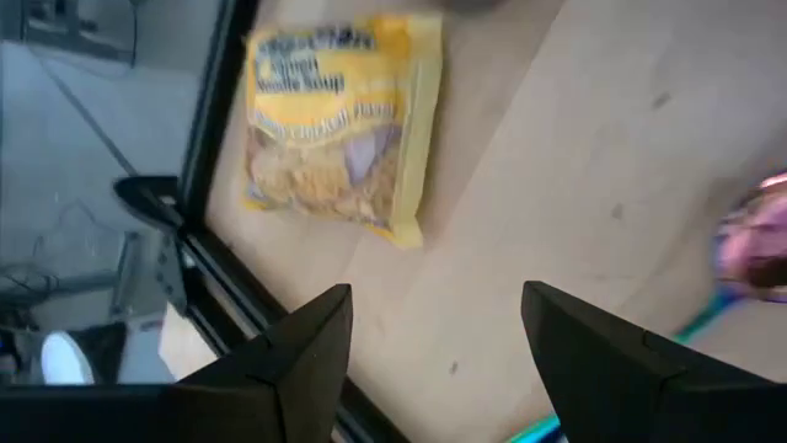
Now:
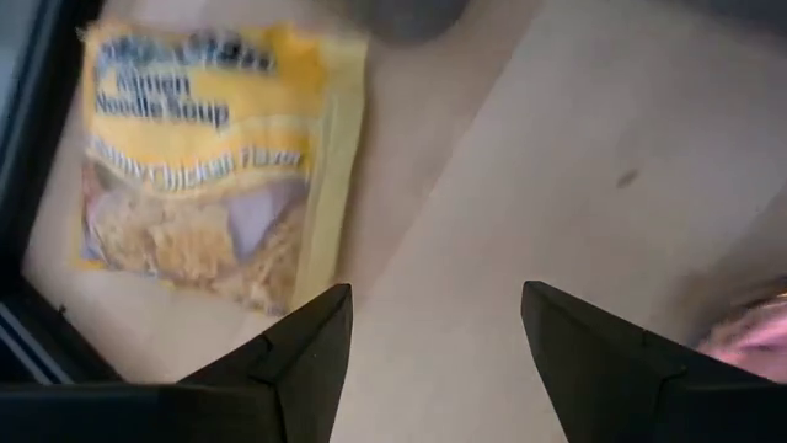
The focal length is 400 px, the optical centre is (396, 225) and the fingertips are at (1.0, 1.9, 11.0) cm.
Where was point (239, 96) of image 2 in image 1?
[351, 68]
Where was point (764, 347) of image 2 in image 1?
[768, 227]
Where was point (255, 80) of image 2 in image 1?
[361, 55]
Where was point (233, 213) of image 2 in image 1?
[348, 153]
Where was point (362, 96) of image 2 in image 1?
[440, 58]
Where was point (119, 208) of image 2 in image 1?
[272, 160]
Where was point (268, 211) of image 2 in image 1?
[373, 149]
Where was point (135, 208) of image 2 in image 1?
[282, 158]
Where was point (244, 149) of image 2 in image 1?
[355, 106]
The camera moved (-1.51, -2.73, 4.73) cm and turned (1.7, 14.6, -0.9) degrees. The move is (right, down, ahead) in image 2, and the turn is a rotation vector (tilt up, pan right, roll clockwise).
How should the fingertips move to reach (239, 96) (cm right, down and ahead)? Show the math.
Same point in image 1: (351, 68)
Lens distortion: small
With the camera's turn undone = (351, 68) rotated by (-1.7, -14.6, 0.9) degrees = (246, 71)
Disparity in y = 71 - 96 = -25 px
Pixels from centre = 71 - 225 = -154 px
Depth = (focal length · move down - pixels from centre · move ahead) / disparity = (400 · (-2.73) - (-154) · 4.73) / (-25) = (-1092 - (-728.42)) / (-25) = -363.58 / (-25) = 14.5 cm
Right of the camera = (x - centre x) · depth / focal length = (239 - 396) · 14.5 / 400 = -5.7 cm
Down from the camera = (y - centre y) · depth / focal length = (96 - 225) · 14.5 / 400 = -4.7 cm
Offset = (right, down, depth) - fingertips = (-5.7, -4.7, 14.5) - (1.0, 1.9, 11.0) = (-6.7, -6.6, 3.5) cm
Between the fingers? no
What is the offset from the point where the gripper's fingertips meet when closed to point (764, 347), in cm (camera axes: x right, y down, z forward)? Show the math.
Same point in image 1: (768, 227)
Lens distortion: small
With the camera's turn undone = (768, 227) rotated by (-1.7, -14.6, 0.9) degrees = (612, 242)
Disparity in x = 612 - 764 = -152 px
Pixels from centre = 612 - 396 = 216 px
Depth = (focal length · move right - pixels from centre · move ahead) / disparity = (400 · (-1.51) - 216 · 4.73) / (-152) = (-604 - 1021.68) / (-152) = -1625.68 / (-152) = 10.7 cm
Right of the camera ≈ 10.0 cm
Down from the camera ≈ 3.3 cm
Offset = (right, down, depth) - fingertips = (10.0, 3.3, 10.7) - (1.0, 1.9, 11.0) = (9.0, 1.4, -0.3) cm
Between the fingers? no
